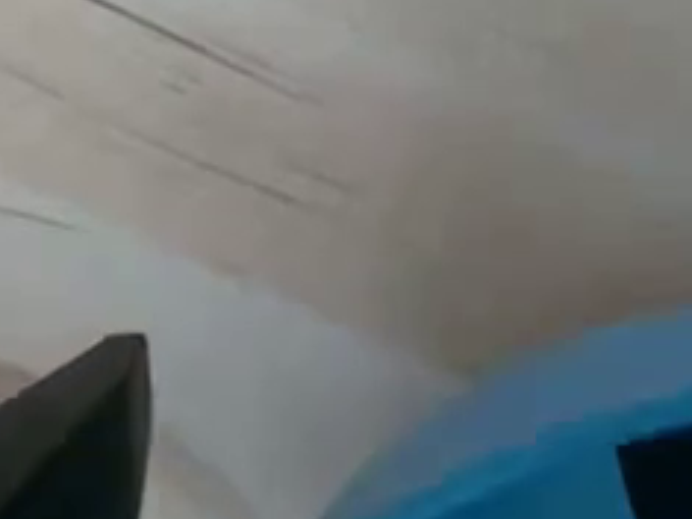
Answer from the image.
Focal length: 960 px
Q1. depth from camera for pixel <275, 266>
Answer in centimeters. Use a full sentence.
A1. The depth of pixel <275, 266> is 15.4 centimeters.

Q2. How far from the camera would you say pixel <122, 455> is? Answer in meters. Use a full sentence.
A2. From the viewpoint of this photo, pixel <122, 455> is 0.091 meters away.

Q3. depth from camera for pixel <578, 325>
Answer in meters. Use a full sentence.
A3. The distance from the camera to pixel <578, 325> is 0.152 meters.

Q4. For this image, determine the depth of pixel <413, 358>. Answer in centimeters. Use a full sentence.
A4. Measured from the camera, pixel <413, 358> is 15.7 centimeters away.

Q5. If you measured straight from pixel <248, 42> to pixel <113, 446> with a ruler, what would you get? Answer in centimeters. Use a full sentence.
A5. A string stretched from pixel <248, 42> to pixel <113, 446> would measure 7.4 centimeters.

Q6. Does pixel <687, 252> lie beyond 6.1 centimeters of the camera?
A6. yes

